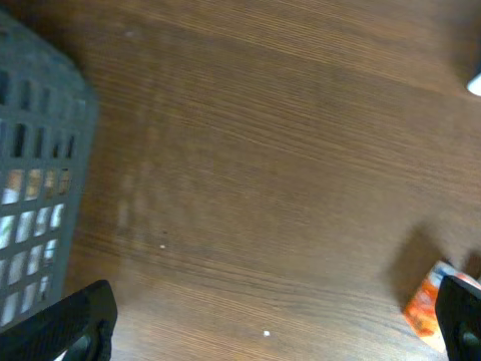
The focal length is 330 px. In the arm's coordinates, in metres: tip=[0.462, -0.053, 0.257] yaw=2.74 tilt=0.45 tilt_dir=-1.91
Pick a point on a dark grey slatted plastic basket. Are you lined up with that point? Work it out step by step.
Dark grey slatted plastic basket: at (18, 220)
Where the gripper would land: (285, 209)
Error right in the picture ≈ -0.223 m
Error up in the picture ≈ -0.001 m
Picture right, in the arm's axes = (cos(yaw), sin(yaw)) = (cos(2.74), sin(2.74)) = (-0.920, 0.391)
Picture up, in the arm's axes = (-sin(yaw), cos(yaw)) = (-0.391, -0.920)
Move = error right × picture right + error up × picture up = -0.223 × (-0.920, 0.391) + (-0.001) × (-0.391, -0.920) = (0.206, -0.086) m
New position = tip + move = (0.462, -0.053) + (0.206, -0.086) = (0.668, -0.139) m
Distance to move = √(0.206² + (-0.086)²) = 0.223 m
Lined up (within 0.02 m)? 0.223 ≥ 0.02, so no
